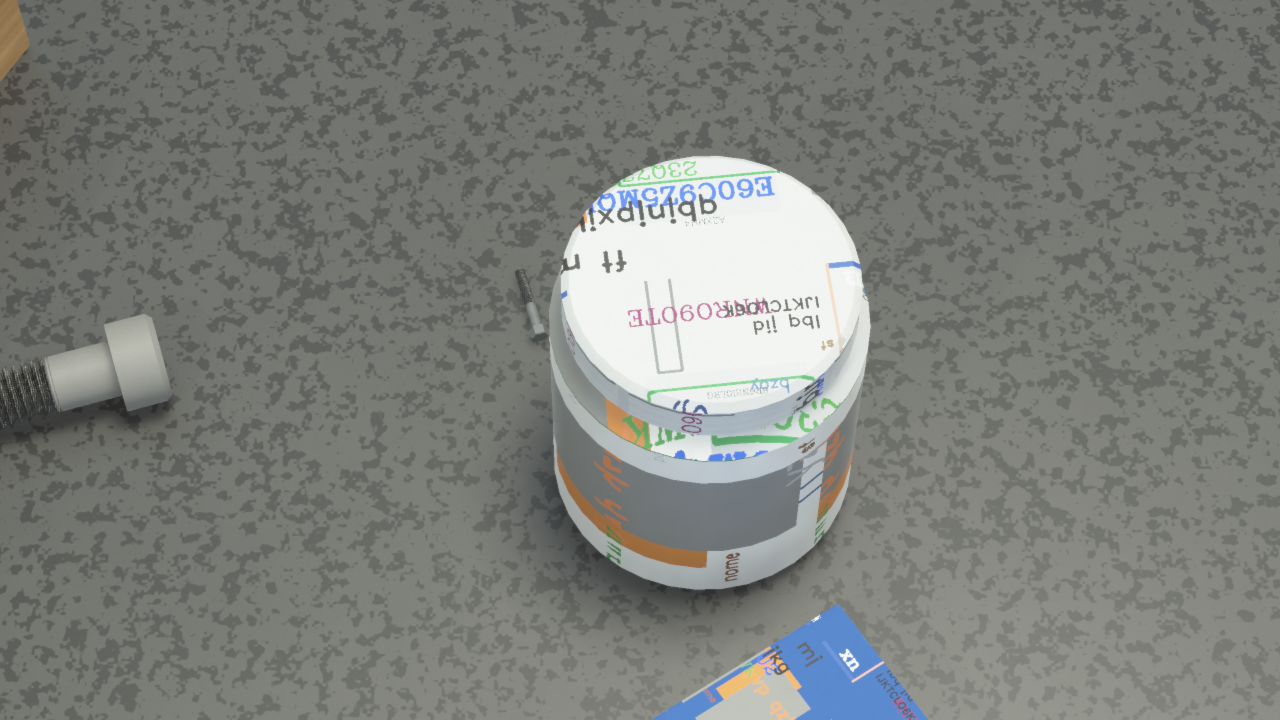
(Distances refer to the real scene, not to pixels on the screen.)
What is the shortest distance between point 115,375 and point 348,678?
0.350 feet

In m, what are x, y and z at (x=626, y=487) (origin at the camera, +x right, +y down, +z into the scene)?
(-0.003, 0.032, 0.757)

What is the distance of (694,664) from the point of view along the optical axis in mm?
791

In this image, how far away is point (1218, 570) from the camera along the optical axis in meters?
0.81

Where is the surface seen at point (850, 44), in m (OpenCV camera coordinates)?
(0.063, -0.094, 0.892)

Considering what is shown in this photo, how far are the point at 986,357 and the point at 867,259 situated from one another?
1.80 inches

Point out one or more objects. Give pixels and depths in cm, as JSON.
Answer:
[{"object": "bolt", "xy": [531, 308], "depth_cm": 84.1}]

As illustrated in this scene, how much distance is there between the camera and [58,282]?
33.41 inches

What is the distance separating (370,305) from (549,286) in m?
0.05

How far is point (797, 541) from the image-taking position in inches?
31.05

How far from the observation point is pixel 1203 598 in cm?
80.1

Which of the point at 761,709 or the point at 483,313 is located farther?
the point at 483,313

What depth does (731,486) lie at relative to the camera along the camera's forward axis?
29.30 inches

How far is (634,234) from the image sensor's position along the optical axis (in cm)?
74.1

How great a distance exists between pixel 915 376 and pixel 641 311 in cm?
13.2

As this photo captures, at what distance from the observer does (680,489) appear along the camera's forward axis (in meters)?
0.75

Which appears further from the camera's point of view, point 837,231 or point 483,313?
point 483,313

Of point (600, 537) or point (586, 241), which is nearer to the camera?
point (586, 241)
